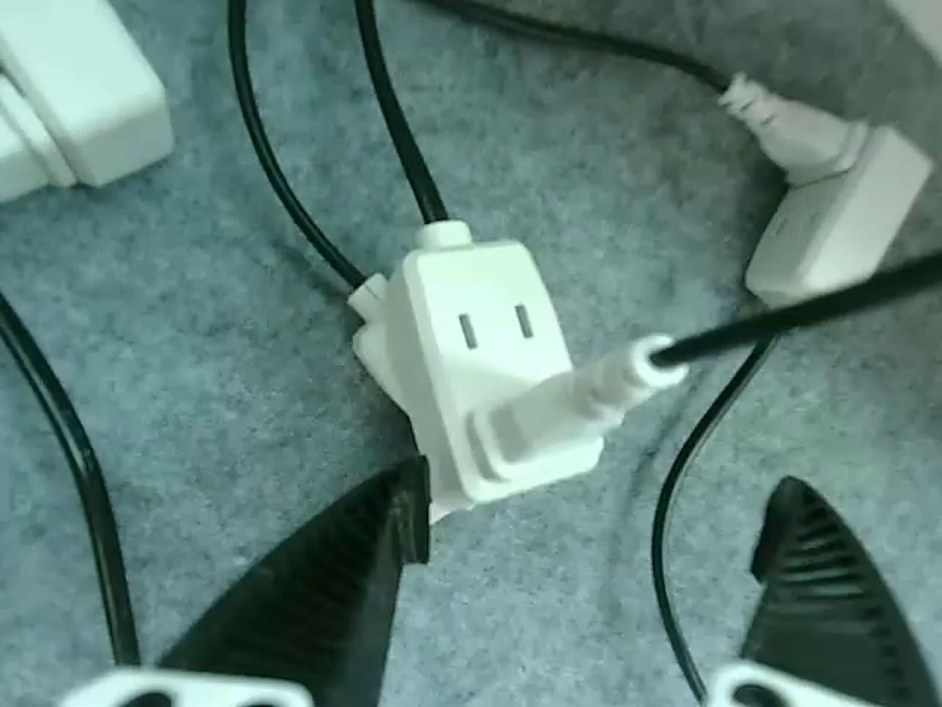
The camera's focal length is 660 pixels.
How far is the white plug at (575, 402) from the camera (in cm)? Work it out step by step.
Physical size ≈ 1.4 cm
Edge pixels: (563, 373), (593, 441)
Size in the image = √((593 - 563)² + (441 - 373)²) = 74 px
Depth = focal length · physical size / size in the image = 660 · 1.4 / 74 = 12.5 cm
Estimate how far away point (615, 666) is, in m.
0.198
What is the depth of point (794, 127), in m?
0.188
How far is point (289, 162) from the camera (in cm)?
16.0
